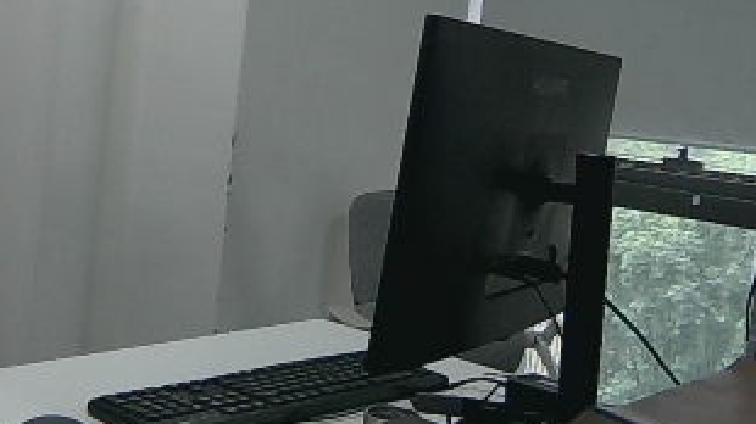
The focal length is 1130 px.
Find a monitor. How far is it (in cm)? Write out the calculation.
Position in the image: (501, 205)
Endpoints: (486, 342), (539, 40)
Apparent size = sqrt((539 - 486)^2 + (342 - 40)^2) = 307 px
True size: about 31.1 cm
Depth = focal length * true size / apparent size = 1130 * 31.1 / 307 = 114.5 cm
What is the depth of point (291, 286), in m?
2.530
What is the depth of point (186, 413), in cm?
118.4
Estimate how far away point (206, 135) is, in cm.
237.1
